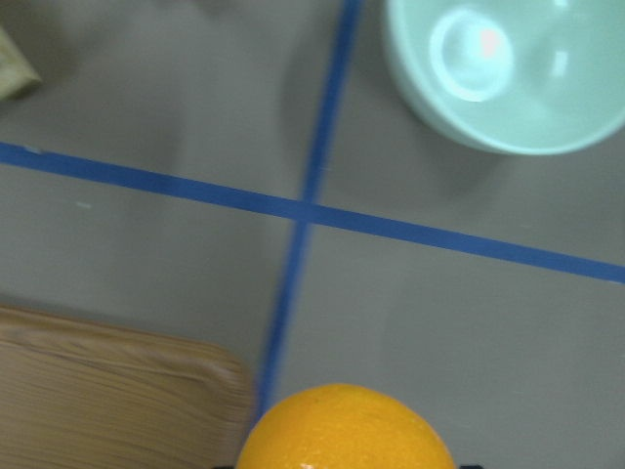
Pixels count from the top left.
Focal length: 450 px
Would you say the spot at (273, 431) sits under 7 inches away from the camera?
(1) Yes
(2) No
(1)
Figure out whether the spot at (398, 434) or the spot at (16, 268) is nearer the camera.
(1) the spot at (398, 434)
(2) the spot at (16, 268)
(1)
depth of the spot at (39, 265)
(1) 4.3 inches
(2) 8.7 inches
(2)
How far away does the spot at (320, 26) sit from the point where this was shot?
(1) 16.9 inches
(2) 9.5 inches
(2)
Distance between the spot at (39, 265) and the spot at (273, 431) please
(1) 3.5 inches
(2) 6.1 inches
(2)
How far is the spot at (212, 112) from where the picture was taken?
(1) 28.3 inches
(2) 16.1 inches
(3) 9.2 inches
(3)
